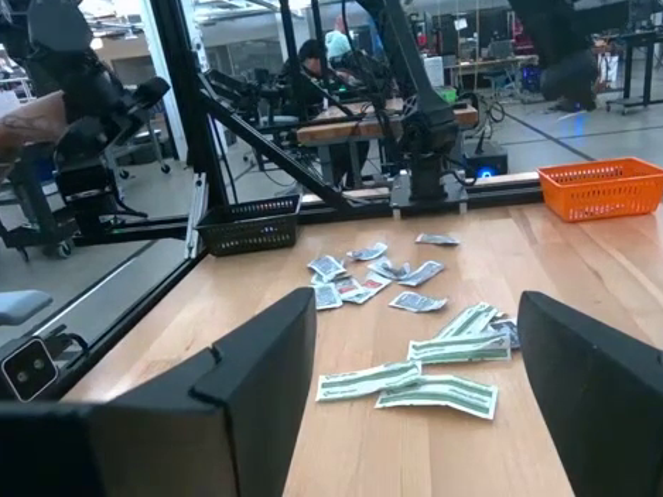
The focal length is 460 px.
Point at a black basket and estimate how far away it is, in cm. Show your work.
Position in the image: (245, 228)
Endpoints: (200, 233), (295, 220)
Apparent size = sqrt((295 - 200)^2 + (233 - 220)^2) = 96 px
Real size: about 14.0 cm
Distance from the camera = focal length * real size / apparent size = 460 * 14.0 / 96 = 67.1 cm
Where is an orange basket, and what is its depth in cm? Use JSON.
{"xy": [604, 188], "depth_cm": 62.7}
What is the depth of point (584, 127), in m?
3.919
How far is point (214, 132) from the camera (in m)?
0.750
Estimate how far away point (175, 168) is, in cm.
379.8
